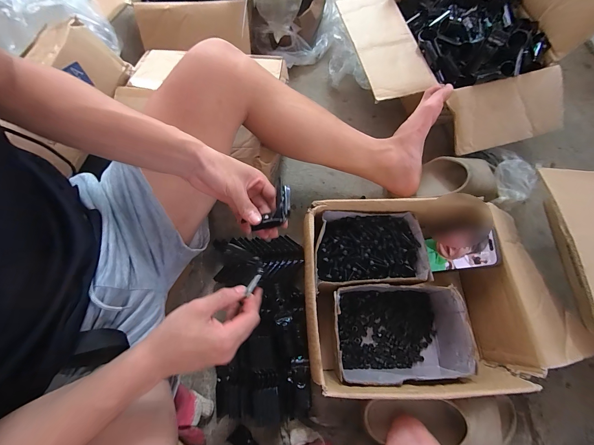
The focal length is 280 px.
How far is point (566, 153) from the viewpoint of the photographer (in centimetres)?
67.5

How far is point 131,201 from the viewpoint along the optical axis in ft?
1.432

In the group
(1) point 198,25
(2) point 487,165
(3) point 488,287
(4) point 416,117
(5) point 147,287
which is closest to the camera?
(5) point 147,287

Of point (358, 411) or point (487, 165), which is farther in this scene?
point (487, 165)

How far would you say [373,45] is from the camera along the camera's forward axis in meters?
0.614

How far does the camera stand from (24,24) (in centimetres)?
66.9

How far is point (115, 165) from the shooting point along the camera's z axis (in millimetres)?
433

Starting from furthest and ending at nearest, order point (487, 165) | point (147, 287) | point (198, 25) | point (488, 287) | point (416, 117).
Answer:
point (198, 25) → point (487, 165) → point (416, 117) → point (488, 287) → point (147, 287)

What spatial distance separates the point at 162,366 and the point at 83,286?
14.1 centimetres

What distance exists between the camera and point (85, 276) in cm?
32.7

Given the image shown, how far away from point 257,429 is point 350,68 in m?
0.841

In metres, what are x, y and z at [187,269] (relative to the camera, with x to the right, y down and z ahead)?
(-0.226, 0.098, 0.568)

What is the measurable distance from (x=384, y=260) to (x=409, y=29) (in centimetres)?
53.3

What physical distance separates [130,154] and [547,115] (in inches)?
32.04

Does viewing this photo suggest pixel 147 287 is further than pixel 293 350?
No

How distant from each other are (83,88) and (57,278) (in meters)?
0.227

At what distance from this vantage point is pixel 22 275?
278 millimetres

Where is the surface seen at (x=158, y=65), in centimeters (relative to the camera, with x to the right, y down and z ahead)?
(-30.5, -34.7, 60.7)

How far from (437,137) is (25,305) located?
82.5cm

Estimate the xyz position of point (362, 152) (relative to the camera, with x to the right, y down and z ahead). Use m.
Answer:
(0.126, -0.136, 0.530)

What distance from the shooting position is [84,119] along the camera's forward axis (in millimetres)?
331

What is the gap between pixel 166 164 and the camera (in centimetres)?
37.4

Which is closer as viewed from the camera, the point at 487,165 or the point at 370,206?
the point at 370,206
